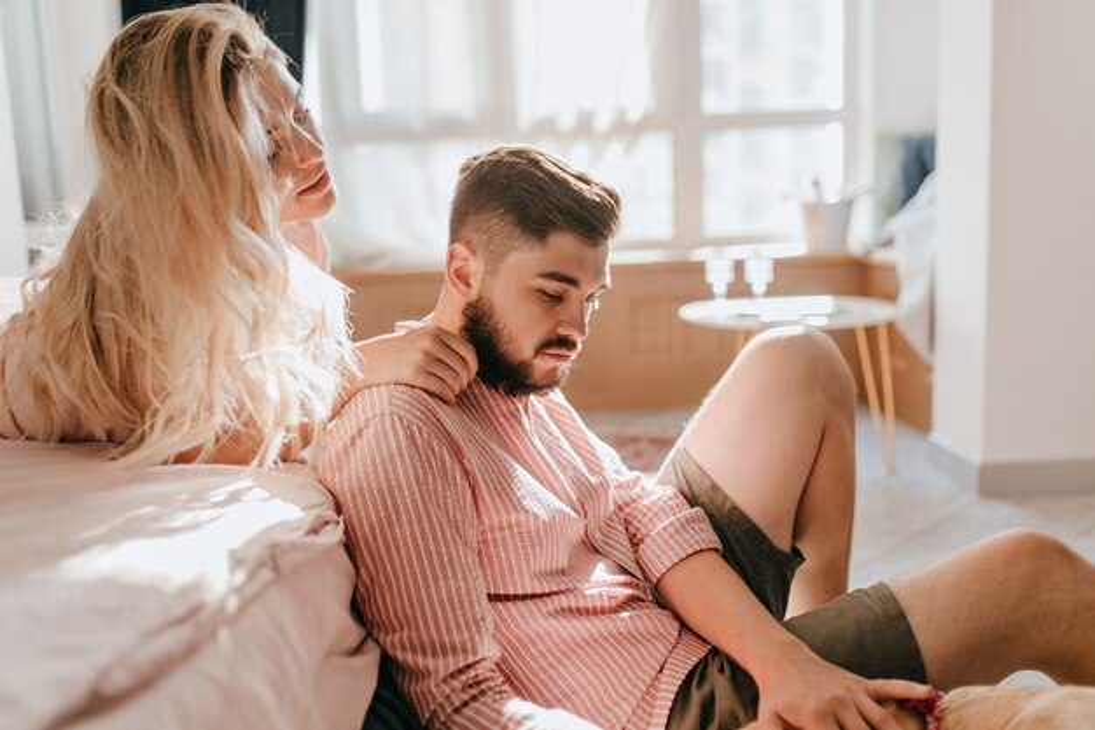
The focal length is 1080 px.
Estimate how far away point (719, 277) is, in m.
3.275
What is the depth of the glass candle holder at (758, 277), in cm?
326.6
